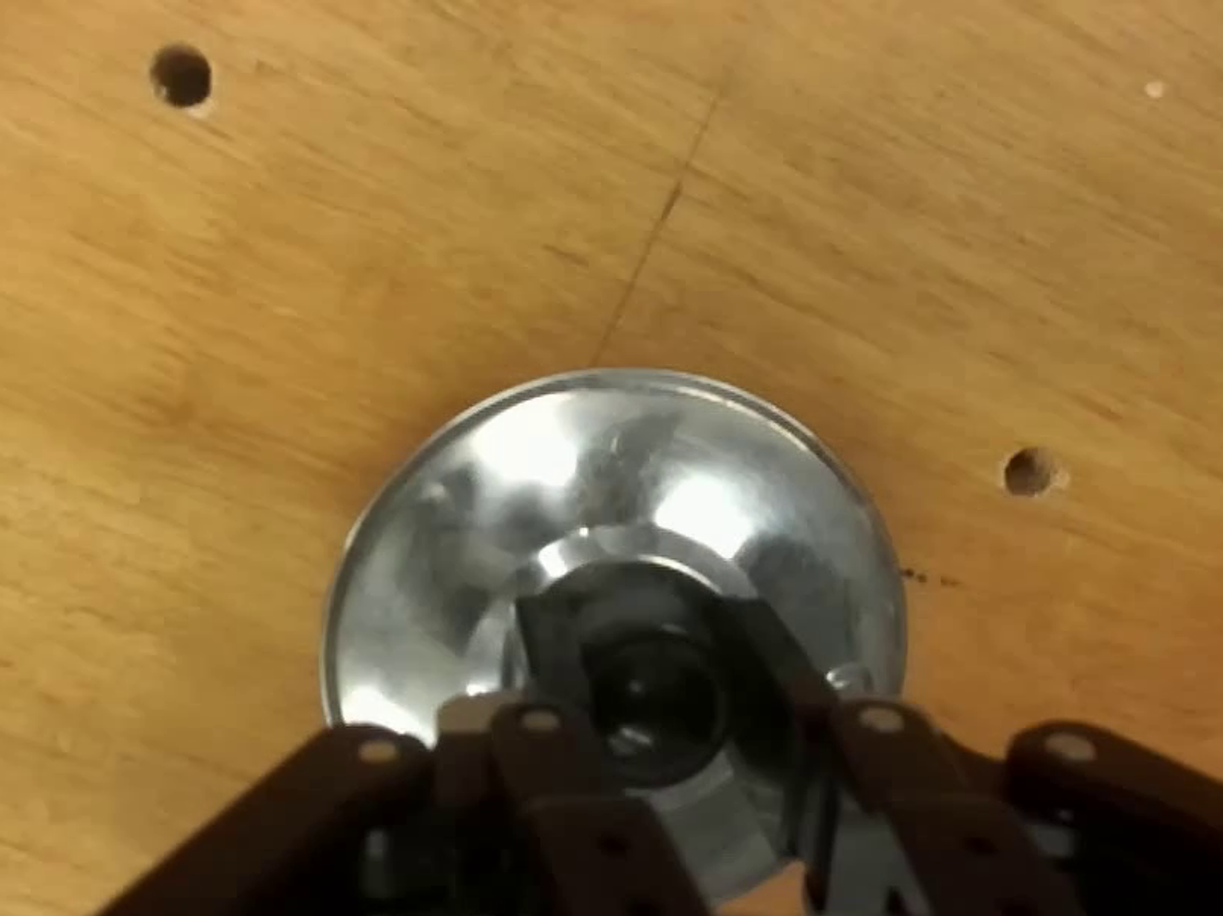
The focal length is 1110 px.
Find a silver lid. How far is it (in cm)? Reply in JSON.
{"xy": [607, 464], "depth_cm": 16.3}
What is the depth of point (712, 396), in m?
0.162
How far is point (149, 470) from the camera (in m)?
0.189
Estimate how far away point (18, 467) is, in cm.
18.8
